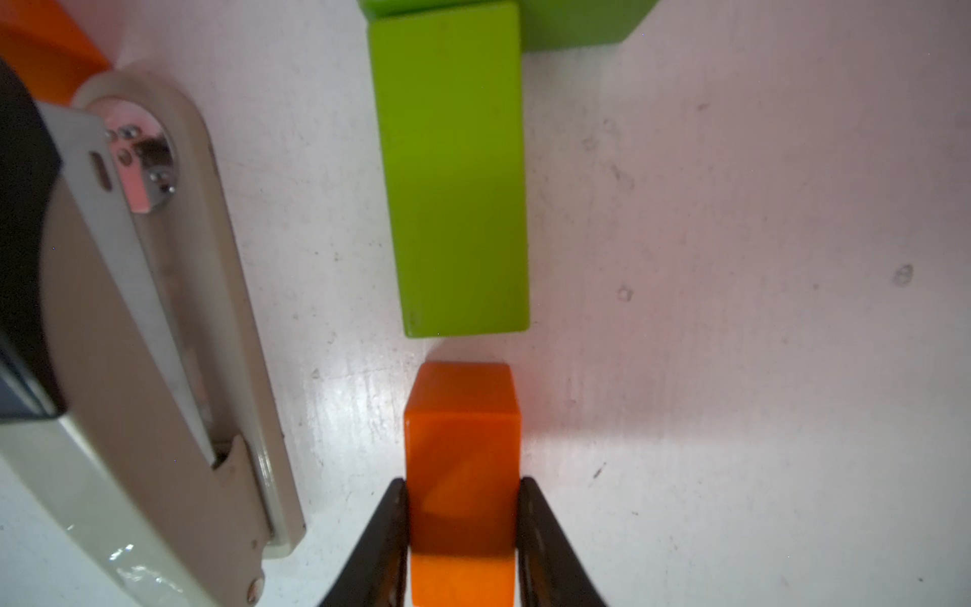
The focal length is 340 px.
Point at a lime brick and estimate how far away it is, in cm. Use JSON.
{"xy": [454, 174], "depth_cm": 7.0}
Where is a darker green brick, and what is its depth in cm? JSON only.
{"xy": [573, 21], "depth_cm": 7.6}
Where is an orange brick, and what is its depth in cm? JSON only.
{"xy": [462, 420], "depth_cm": 8.3}
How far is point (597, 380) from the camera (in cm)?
11.2
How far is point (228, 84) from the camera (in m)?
0.094
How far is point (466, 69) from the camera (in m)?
0.066
